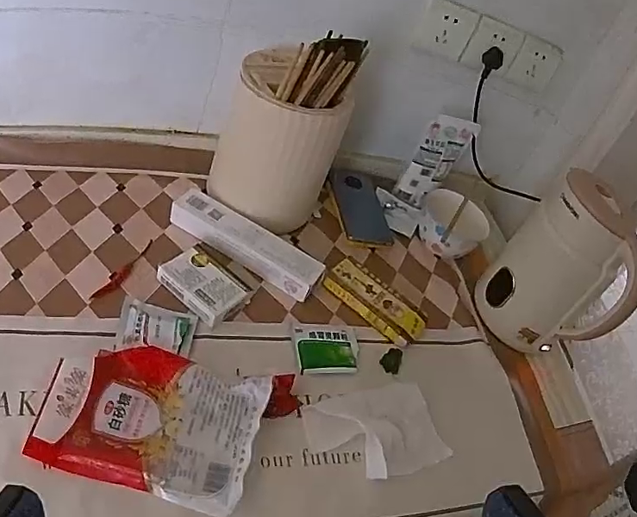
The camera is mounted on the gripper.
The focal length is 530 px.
Q: how far away is the yellow box at pixel <373, 296> from the camera in this shot
Use centimetres.
A: 64.3 centimetres
Q: How far from the camera would you say the red chilli at pixel <112, 285> is, in centimetres?
A: 54.9 centimetres
Q: Range to the green packet at pixel <325, 347>, in centimetres?
A: 57.2 centimetres
Q: For this image, determine the depth of the blue phone at pixel <362, 218>. Use centimetres.
A: 71.9 centimetres
Q: Distance of the small bowl at pixel <454, 222> relative to the green-and-white sachet at pixel <156, 329>, in centimetres?
A: 45.4 centimetres
Q: how far away is the cream kettle at pixel <558, 276> from the camera in this shot
Use centimetres.
A: 59.7 centimetres
Q: The green-and-white sachet at pixel <156, 329>: more than 28 centimetres from the lens or not? True or false?
A: true
Q: Which of these is closer to the viewer: the crumpled white tissue at pixel <377, 431> or the small bowl at pixel <454, 222>?
A: the crumpled white tissue
